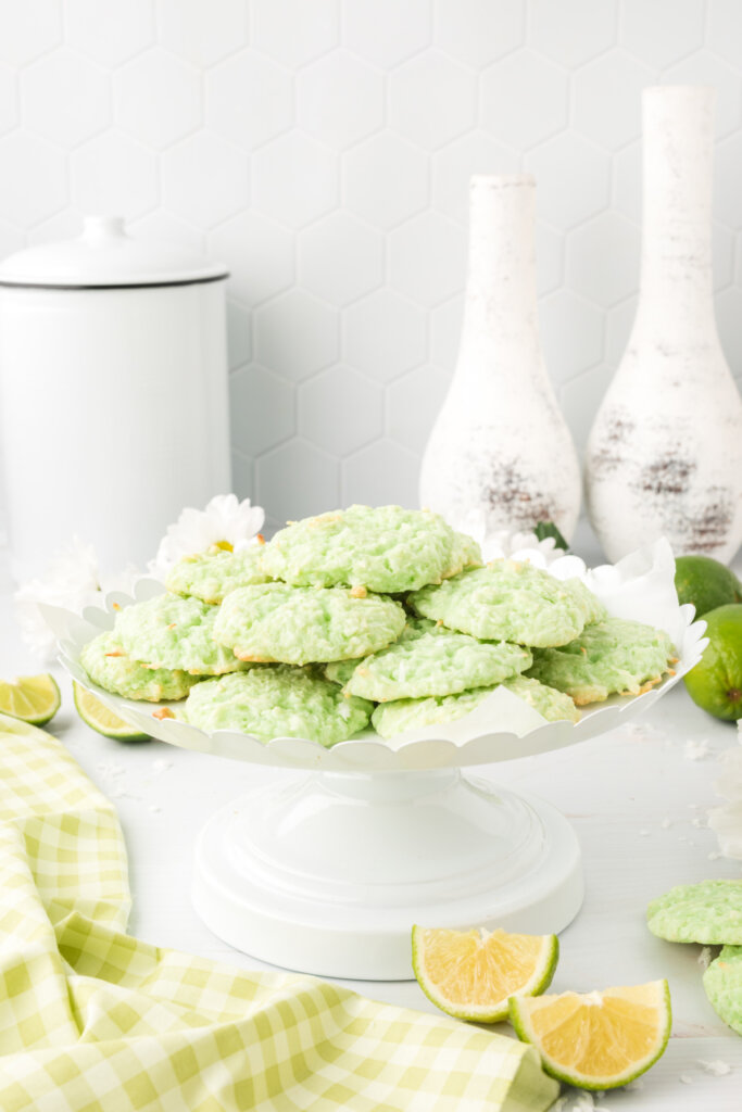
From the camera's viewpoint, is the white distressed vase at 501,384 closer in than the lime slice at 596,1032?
no
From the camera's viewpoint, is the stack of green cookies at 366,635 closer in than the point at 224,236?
yes
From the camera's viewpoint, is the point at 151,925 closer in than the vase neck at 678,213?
yes
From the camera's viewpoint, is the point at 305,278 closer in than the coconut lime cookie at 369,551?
no
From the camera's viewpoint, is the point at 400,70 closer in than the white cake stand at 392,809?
no
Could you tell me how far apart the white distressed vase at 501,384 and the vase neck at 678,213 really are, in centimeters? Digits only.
15.3
